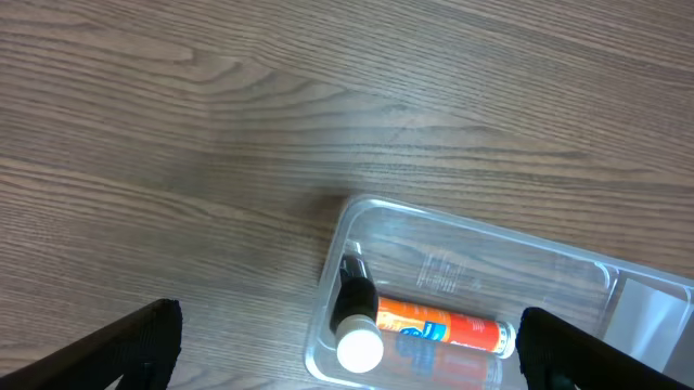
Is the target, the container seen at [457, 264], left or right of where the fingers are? Right
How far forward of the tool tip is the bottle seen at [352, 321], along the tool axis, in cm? 9.2 centimetres
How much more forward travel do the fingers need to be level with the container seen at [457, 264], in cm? 20.8 centimetres
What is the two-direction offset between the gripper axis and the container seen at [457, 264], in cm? Right 10.6 centimetres; down 13.9 centimetres
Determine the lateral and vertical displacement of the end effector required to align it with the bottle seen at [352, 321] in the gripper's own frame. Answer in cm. Right 0.3 centimetres; down 9.5 centimetres
